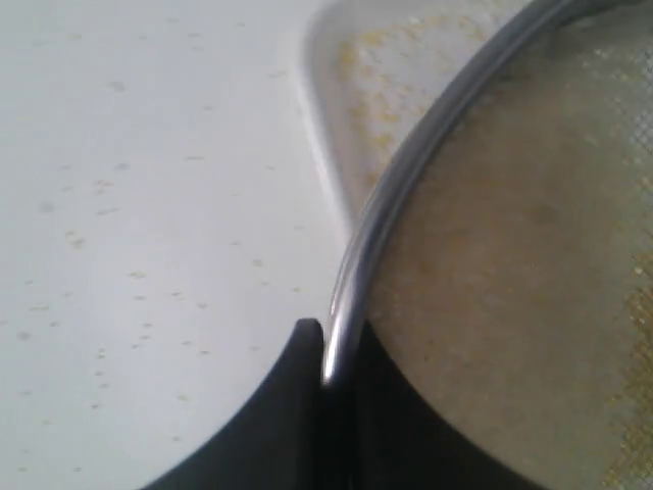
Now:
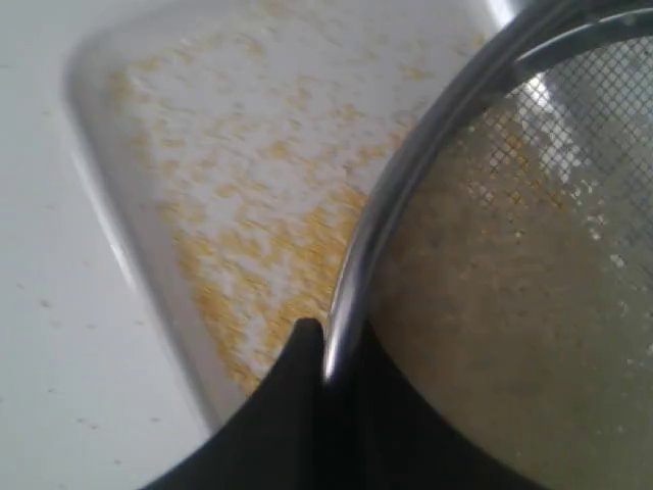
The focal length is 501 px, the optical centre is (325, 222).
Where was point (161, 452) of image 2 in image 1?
hidden
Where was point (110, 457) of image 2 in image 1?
hidden
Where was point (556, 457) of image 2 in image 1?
out of view
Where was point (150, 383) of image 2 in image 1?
hidden
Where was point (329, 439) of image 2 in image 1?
on the gripper
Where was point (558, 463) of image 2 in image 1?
out of view
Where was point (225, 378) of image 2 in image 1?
hidden
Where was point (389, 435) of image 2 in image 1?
on the gripper
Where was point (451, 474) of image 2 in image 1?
on the gripper
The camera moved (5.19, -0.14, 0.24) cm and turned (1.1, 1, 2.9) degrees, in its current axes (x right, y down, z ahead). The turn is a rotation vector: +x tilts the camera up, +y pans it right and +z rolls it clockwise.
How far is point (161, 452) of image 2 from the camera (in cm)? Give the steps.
In image 1: hidden, so can't triangulate
Depth by eye: about 21.1 cm
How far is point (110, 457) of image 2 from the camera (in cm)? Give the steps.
In image 1: hidden, so can't triangulate
Depth by eye: about 20.9 cm
